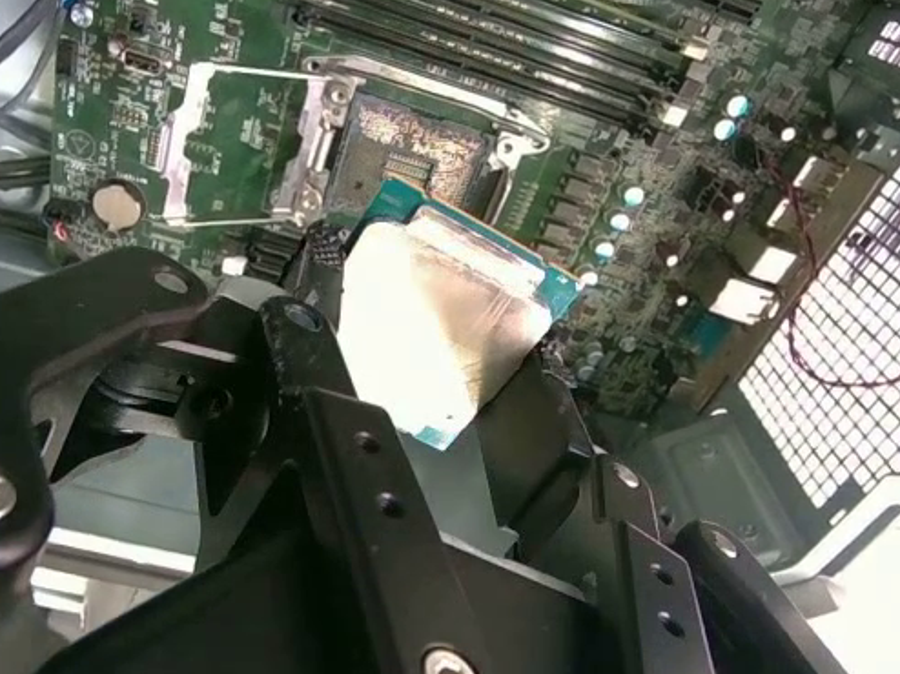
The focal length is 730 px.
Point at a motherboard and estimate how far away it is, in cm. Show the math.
Position in the image: (609, 95)
Opposite edges: (53, 175), (844, 175)
Apparent span = 844 - 53 = 791 px
True span: about 32.1 cm
Depth = focal length * true span / apparent span = 730 * 32.1 / 791 = 29.6 cm
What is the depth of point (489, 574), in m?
0.084
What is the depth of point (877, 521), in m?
0.226
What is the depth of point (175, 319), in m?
0.098
